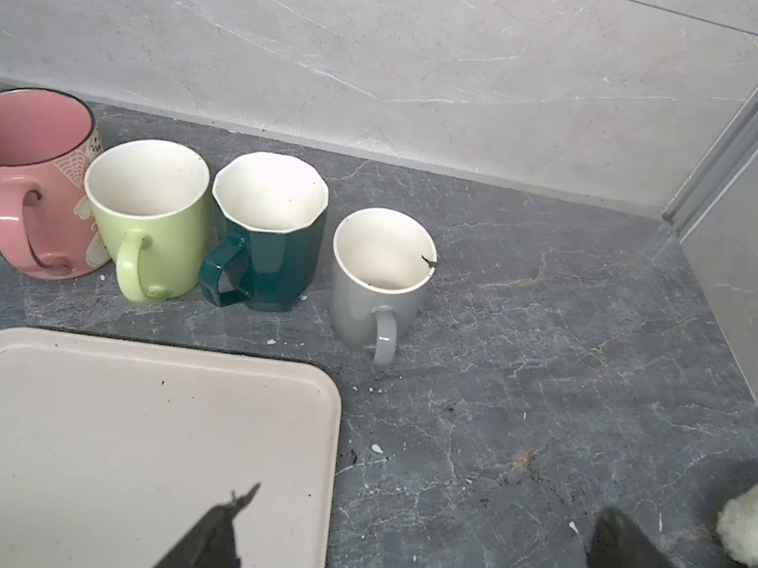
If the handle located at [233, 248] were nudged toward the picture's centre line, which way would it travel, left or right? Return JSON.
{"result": "right"}
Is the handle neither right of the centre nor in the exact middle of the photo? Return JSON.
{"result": "yes"}
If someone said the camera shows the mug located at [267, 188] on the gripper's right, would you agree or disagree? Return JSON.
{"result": "disagree"}
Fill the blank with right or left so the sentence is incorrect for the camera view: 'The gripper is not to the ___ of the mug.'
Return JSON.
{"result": "right"}
